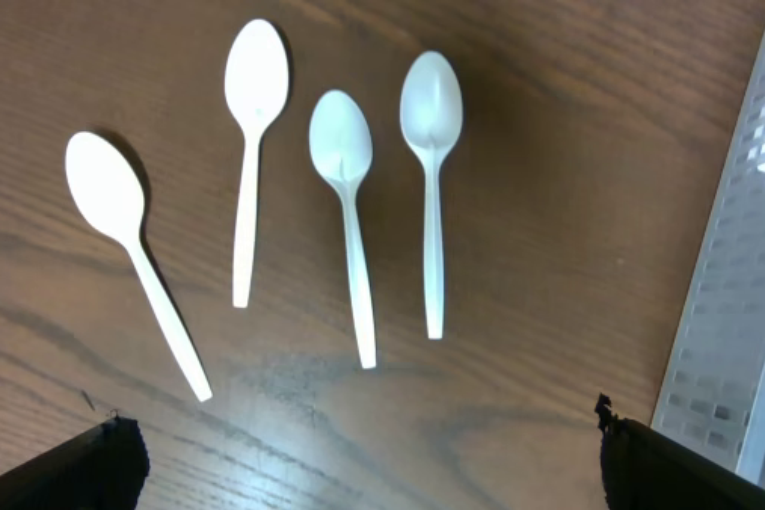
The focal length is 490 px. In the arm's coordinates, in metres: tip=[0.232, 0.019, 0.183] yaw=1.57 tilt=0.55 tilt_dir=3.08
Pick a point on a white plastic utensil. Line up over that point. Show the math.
White plastic utensil: pixel (258, 68)
Going straight down, the gripper lands at: (352, 361)
Offset right in the image ≈ -0.058 m
Offset up in the image ≈ 0.173 m
Image right, in the arm's axes = (cos(yaw), sin(yaw)) = (cos(1.57), sin(1.57)) = (0.001, 1.000)
Image up, in the arm's axes = (-sin(yaw), cos(yaw)) = (-1.000, 0.001)
Move = offset right · image right + offset up · image up = -0.058 · (0.001, 1.000) + 0.173 · (-1.000, 0.001) = (-0.173, -0.058) m
Target = tip + move = (0.232, 0.019) + (-0.173, -0.058) = (0.059, -0.039) m
Distance to move = √((-0.173)² + (-0.058)²) = 0.182 m
Lined up to begin with (within 0.02 m)? 0.182 ≥ 0.02, so no
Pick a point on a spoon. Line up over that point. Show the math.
Spoon: pixel (103, 181)
Going straight down, the gripper lands at: (352, 361)
Offset right in the image ≈ -0.145 m
Offset up in the image ≈ 0.102 m
Image right, in the arm's axes = (cos(yaw), sin(yaw)) = (cos(1.57), sin(1.57)) = (0.001, 1.000)
Image up, in the arm's axes = (-sin(yaw), cos(yaw)) = (-1.000, 0.001)
Move = offset right · image right + offset up · image up = -0.145 · (0.001, 1.000) + 0.102 · (-1.000, 0.001) = (-0.102, -0.145) m
Target = tip + move = (0.232, 0.019) + (-0.102, -0.145) = (0.130, -0.126) m
Distance to move = √((-0.102)² + (-0.145)²) = 0.177 m
Lined up to begin with (within 0.02 m)? 0.177 ≥ 0.02, so no
